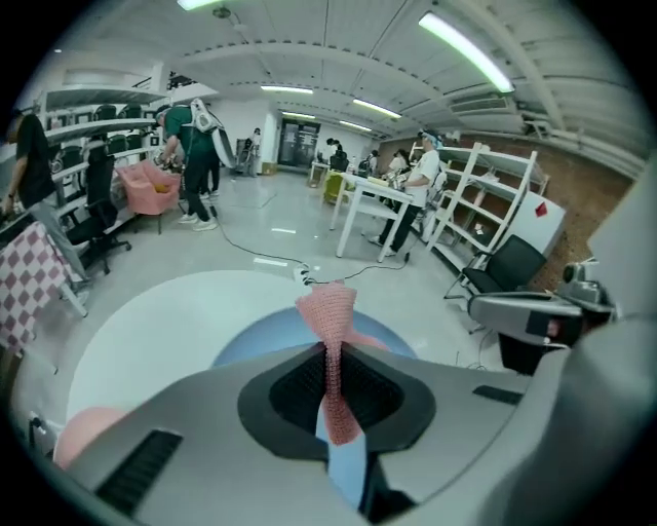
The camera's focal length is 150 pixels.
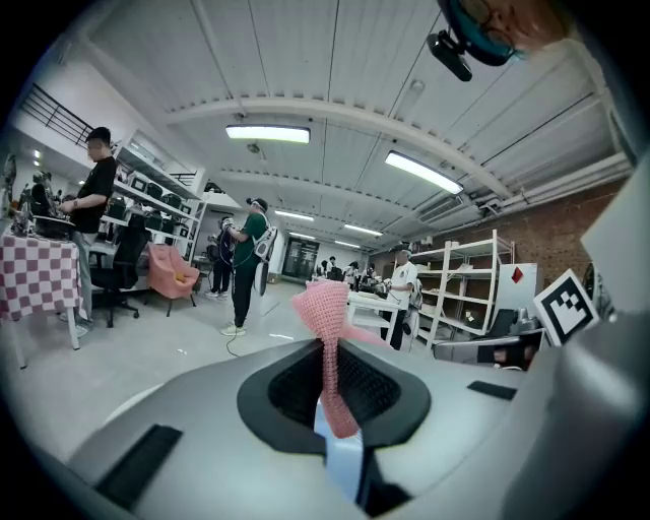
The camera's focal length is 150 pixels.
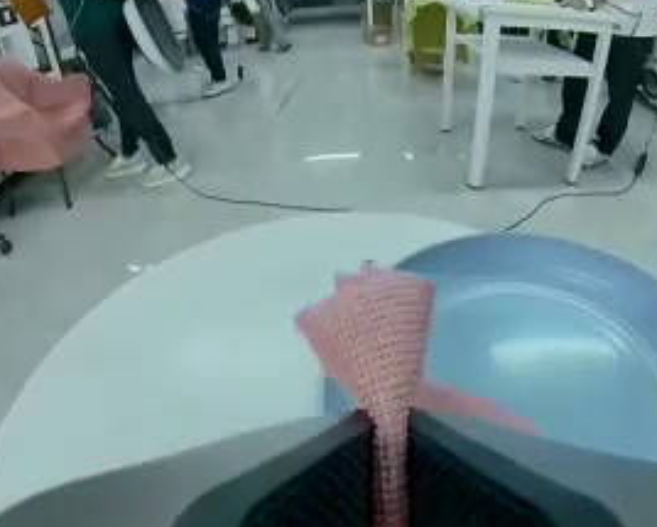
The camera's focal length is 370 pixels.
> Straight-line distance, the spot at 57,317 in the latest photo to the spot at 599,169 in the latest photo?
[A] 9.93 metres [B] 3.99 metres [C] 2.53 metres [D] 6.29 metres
[C] 2.53 metres
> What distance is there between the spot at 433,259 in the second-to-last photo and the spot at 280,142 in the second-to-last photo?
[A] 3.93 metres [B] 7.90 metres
[A] 3.93 metres
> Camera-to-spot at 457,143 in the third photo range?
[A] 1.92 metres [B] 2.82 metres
[A] 1.92 metres
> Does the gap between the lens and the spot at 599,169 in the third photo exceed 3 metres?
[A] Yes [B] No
[B] No
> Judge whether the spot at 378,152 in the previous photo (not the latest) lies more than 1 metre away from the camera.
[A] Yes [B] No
[A] Yes
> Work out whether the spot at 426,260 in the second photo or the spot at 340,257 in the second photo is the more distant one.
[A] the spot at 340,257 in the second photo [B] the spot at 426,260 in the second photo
[A] the spot at 340,257 in the second photo
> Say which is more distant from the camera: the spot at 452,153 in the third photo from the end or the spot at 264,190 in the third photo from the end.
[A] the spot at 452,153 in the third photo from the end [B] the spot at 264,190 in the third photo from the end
[B] the spot at 264,190 in the third photo from the end
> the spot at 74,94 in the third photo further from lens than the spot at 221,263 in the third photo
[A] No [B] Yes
[B] Yes
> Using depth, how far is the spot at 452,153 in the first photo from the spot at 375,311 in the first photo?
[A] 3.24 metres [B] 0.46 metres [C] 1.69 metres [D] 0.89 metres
[A] 3.24 metres
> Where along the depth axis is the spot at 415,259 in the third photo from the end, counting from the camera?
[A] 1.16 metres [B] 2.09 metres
[B] 2.09 metres
